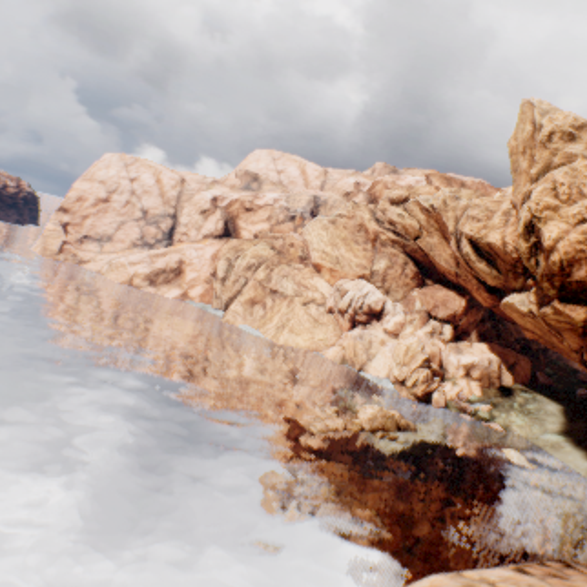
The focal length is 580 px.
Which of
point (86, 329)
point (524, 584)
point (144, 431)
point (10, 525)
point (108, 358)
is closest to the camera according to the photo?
point (524, 584)

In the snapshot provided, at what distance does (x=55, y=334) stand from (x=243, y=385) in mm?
23632

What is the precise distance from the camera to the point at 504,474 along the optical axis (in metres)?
65.1

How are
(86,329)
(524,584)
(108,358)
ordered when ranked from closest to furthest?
(524,584), (108,358), (86,329)

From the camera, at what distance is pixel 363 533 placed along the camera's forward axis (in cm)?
4402

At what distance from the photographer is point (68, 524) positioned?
3576 cm

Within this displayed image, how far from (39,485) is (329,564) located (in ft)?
61.6

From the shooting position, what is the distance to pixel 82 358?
66.5 metres

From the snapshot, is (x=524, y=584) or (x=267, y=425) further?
(x=267, y=425)

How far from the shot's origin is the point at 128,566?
33536 mm

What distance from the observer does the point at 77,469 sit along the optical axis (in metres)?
42.1

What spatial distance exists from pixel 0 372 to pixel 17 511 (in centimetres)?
2350

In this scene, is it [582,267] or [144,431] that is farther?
[582,267]

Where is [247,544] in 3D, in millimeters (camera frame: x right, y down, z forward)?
(-2817, 15189, 38695)

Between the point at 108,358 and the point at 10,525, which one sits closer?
the point at 10,525

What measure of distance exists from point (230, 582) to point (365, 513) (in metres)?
15.6

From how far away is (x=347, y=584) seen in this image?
122 feet

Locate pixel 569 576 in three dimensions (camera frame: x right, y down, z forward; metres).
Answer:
(4.16, 4.17, 9.31)

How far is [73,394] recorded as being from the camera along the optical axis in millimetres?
55266

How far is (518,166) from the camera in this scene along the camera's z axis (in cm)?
7725

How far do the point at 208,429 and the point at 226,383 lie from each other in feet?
51.2

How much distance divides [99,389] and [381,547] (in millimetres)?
30499

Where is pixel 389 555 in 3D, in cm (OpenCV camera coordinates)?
(654, 1729, 4199)
